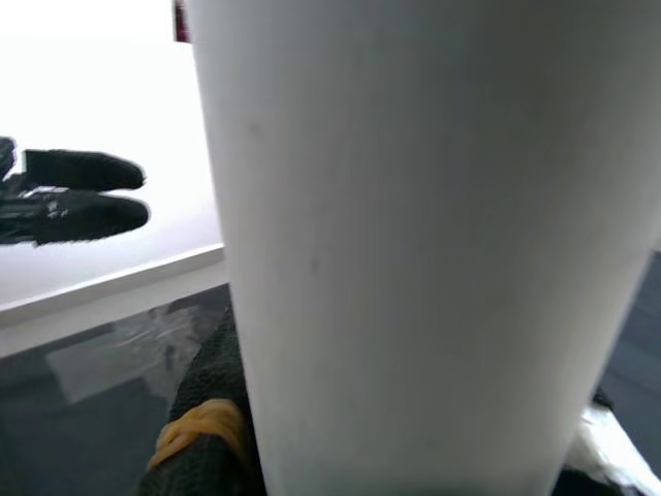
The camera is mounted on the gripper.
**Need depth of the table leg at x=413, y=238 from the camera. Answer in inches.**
It's about 2 in away.

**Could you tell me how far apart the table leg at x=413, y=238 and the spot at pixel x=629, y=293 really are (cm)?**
I get 3 cm.

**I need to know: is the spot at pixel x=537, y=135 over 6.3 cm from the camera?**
no

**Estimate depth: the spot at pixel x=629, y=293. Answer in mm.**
About 57 mm.

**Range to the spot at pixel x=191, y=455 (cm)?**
Roughly 6 cm.

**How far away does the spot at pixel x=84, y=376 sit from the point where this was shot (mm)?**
The depth is 310 mm.

